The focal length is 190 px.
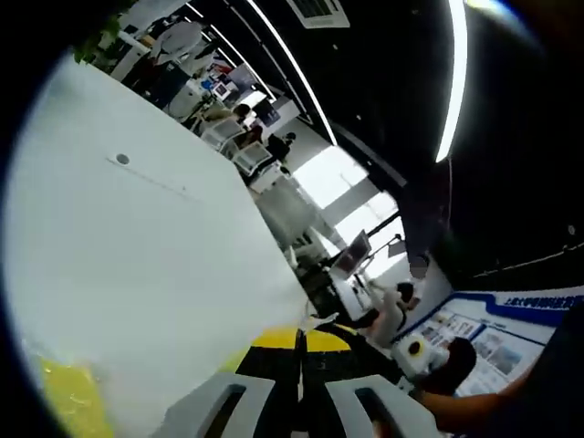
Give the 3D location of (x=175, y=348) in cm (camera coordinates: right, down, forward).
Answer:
(-17.6, 15.2, 19.3)

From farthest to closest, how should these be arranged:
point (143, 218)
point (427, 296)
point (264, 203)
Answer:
point (427, 296)
point (264, 203)
point (143, 218)

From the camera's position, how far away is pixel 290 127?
606.2 cm

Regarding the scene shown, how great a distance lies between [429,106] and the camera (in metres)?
1.615

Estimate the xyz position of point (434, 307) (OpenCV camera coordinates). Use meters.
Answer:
(2.979, 1.535, 3.396)

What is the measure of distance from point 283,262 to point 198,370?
0.590 meters

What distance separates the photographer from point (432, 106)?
5.159 feet

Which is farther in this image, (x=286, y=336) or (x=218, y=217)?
(x=218, y=217)

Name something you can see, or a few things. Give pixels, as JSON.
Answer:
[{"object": "wall poster", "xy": [511, 338]}, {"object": "yellow block", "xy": [78, 401]}]

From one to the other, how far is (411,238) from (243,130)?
8.478 feet

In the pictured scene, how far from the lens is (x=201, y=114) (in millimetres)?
2031

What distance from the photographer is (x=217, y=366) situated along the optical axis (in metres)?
0.231

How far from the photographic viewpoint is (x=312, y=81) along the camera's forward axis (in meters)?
3.475

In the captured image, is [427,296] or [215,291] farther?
[427,296]

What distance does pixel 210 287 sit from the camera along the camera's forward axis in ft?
1.123

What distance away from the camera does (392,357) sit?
25.6cm

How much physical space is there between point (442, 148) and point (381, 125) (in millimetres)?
1875

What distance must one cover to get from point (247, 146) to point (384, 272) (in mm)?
3758
